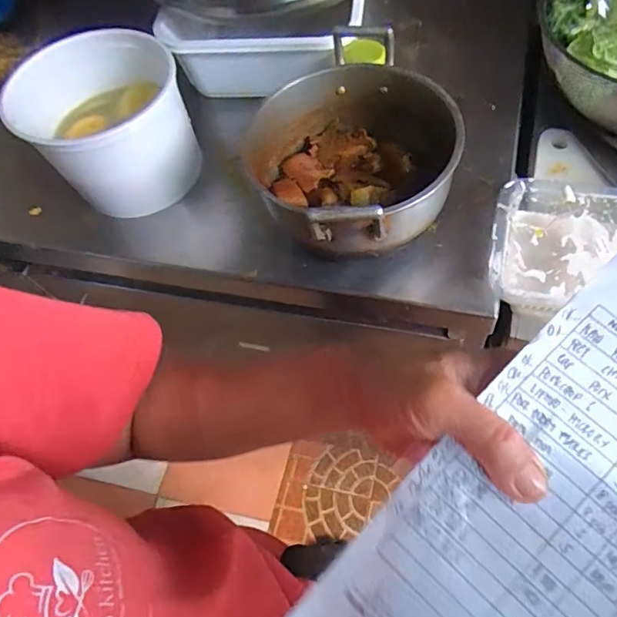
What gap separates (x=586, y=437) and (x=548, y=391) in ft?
0.077

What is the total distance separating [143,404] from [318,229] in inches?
6.97

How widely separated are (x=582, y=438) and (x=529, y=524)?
0.133 feet

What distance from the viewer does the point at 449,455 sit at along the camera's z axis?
20.8 centimetres

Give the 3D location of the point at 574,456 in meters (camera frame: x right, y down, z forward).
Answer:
(0.108, 0.060, 0.194)

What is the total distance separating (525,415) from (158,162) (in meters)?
0.444

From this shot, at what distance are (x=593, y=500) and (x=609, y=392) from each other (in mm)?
44

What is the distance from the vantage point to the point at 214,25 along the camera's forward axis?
23.32 inches

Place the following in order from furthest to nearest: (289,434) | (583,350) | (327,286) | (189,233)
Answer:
(189,233), (327,286), (289,434), (583,350)

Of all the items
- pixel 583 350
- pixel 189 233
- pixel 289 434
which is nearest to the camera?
pixel 583 350

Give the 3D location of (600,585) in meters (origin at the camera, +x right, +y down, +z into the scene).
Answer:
(0.113, 0.108, 0.184)

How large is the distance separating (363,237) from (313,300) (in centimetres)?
11.3

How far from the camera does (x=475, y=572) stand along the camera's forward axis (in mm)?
194

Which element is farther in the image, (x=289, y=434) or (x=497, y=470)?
(x=289, y=434)

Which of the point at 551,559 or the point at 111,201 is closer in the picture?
the point at 551,559

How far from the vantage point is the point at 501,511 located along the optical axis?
198 mm

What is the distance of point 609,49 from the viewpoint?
502mm

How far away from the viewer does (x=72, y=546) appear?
0.195m

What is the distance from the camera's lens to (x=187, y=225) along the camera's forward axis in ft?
1.920

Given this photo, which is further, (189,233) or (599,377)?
(189,233)

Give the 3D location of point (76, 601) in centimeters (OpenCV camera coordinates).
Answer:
(-7.7, 9.9, 18.3)

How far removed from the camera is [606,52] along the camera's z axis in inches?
19.83

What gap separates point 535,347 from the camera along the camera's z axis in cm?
19.4
